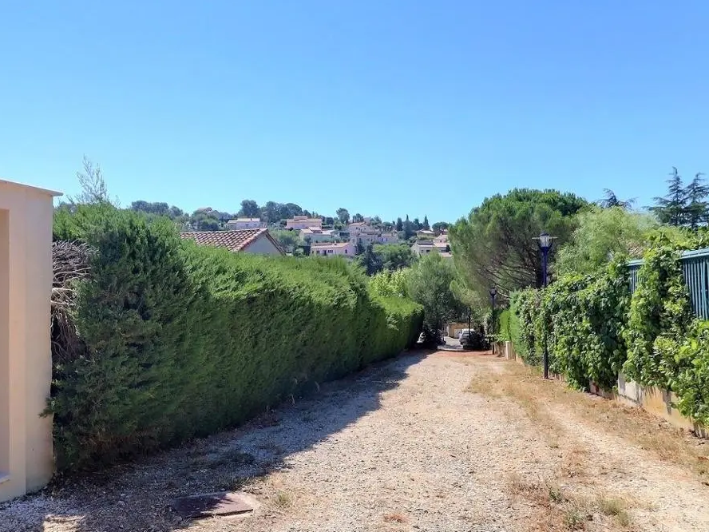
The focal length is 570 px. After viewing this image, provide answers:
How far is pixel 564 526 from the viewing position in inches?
167

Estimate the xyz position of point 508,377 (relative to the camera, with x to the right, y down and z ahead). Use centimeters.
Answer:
(366, 275, 1440)

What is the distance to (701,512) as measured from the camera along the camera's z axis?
4.73 meters

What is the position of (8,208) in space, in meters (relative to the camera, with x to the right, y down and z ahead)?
(-3.02, -0.51, 4.58)

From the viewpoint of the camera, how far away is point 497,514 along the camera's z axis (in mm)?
4551

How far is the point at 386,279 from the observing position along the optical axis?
37170 millimetres

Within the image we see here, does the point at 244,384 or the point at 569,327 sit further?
the point at 569,327

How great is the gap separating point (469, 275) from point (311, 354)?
754 inches

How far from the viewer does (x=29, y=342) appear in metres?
4.69

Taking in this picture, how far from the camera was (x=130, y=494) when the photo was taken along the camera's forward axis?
480 cm

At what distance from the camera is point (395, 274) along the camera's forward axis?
40307 millimetres

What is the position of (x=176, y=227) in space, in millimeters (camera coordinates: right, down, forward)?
(-2100, -450, 6405)

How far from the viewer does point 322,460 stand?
20.6 ft

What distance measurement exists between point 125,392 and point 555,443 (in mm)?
4999

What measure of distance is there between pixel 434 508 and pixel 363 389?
7.62 m

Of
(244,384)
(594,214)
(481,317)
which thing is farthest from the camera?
(481,317)

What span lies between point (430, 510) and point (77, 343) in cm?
354

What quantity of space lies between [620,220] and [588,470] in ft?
55.8

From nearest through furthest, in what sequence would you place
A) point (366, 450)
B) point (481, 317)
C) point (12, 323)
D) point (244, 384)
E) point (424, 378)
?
point (12, 323) < point (366, 450) < point (244, 384) < point (424, 378) < point (481, 317)

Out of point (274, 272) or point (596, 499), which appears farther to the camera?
point (274, 272)

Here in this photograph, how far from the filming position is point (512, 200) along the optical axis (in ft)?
91.6

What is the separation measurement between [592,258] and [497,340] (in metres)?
6.70

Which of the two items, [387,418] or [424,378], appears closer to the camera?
[387,418]
